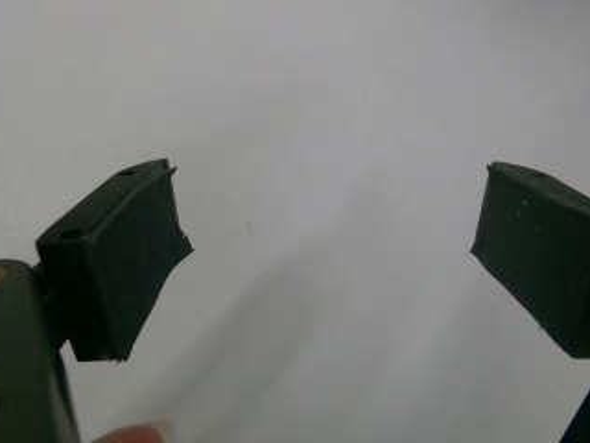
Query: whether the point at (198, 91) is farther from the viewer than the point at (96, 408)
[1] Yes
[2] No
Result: 1
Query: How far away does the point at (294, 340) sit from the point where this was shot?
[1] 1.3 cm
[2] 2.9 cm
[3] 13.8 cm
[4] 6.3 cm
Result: 3
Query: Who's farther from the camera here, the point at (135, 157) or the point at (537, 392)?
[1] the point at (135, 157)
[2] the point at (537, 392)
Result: 1
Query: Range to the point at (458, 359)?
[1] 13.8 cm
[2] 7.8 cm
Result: 1
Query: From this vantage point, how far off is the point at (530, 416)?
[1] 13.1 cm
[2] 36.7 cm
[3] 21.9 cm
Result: 1
